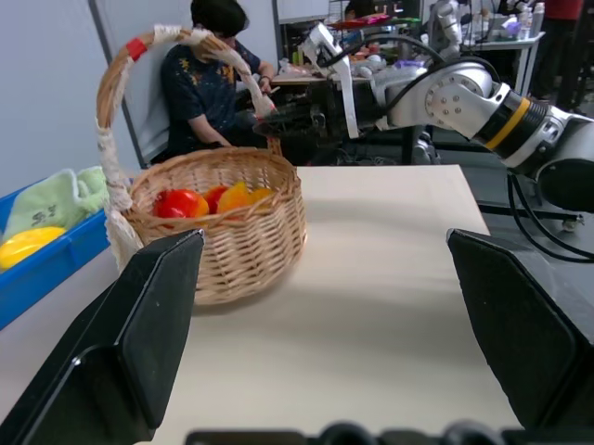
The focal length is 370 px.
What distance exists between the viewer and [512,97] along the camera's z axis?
0.334m

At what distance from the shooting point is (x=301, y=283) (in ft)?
1.424

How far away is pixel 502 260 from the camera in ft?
0.247

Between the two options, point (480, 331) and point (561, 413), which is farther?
point (480, 331)

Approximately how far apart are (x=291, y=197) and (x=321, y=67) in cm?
13.2

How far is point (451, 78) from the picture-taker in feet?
1.100

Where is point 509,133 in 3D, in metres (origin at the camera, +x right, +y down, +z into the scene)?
(0.198, -0.084, 0.336)

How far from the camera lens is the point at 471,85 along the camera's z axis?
33.2 centimetres

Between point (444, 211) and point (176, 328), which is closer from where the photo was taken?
point (176, 328)

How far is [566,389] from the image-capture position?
63 millimetres

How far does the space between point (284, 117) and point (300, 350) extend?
0.242m

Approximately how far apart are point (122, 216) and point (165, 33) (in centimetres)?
15.5

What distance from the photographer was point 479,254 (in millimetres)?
85

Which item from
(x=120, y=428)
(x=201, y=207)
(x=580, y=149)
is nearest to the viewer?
(x=120, y=428)

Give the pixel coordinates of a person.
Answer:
(216, 69)

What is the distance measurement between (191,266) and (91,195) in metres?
0.567

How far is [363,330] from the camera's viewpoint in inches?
14.14

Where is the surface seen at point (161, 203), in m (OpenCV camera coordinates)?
(-0.146, -0.022, 0.402)
